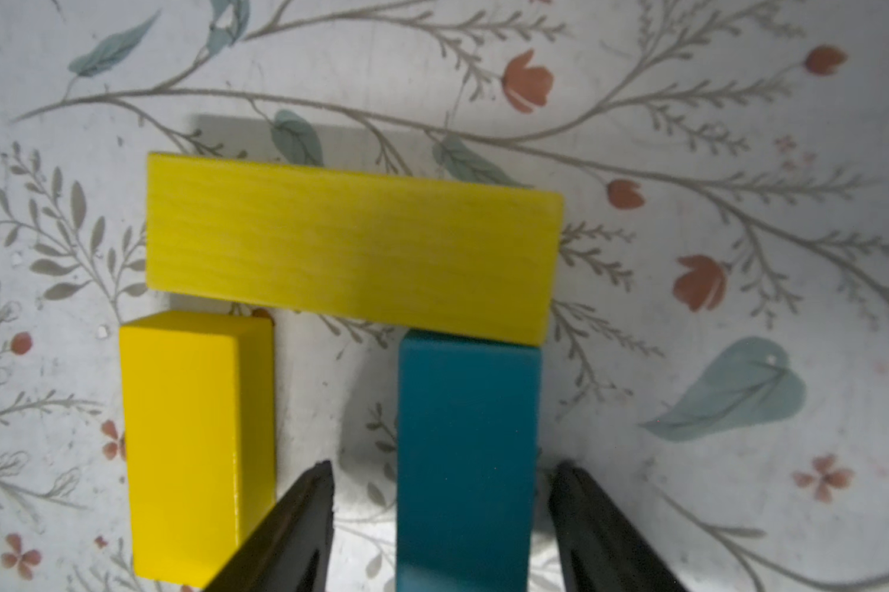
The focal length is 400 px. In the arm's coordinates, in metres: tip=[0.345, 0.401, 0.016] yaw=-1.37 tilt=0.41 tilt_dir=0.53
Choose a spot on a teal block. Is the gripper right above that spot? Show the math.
Teal block: at (467, 468)
Where the gripper would land: (452, 489)
Offset right in the image ≈ 0.004 m
Offset up in the image ≈ 0.010 m
Image right, in the arm's axes = (cos(yaw), sin(yaw)) = (cos(-1.37), sin(-1.37)) = (0.199, -0.980)
Image up, in the arm's axes = (-sin(yaw), cos(yaw)) = (0.980, 0.199)
Move = offset right * image right + offset up * image up = 0.004 * (0.199, -0.980) + 0.010 * (0.980, 0.199) = (0.011, -0.002) m
Target = tip + move = (0.345, 0.401) + (0.011, -0.002) = (0.356, 0.399) m
Distance to move = sqrt(0.011^2 + (-0.002)^2) = 0.011 m
Lined up (within 0.02 m)? 0.011 < 0.02, so yes
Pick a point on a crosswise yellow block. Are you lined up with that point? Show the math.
Crosswise yellow block: at (353, 240)
Where the gripper would land: (452, 489)
Offset right in the image ≈ -0.019 m
Offset up in the image ≈ 0.055 m
Image right, in the arm's axes = (cos(yaw), sin(yaw)) = (cos(-1.37), sin(-1.37)) = (0.199, -0.980)
Image up, in the arm's axes = (-sin(yaw), cos(yaw)) = (0.980, 0.199)
Move = offset right * image right + offset up * image up = -0.019 * (0.199, -0.980) + 0.055 * (0.980, 0.199) = (0.050, 0.030) m
Target = tip + move = (0.345, 0.401) + (0.050, 0.030) = (0.395, 0.431) m
Distance to move = sqrt(0.050^2 + 0.030^2) = 0.058 m
Lined up (within 0.02 m)? 0.058 >= 0.02, so no
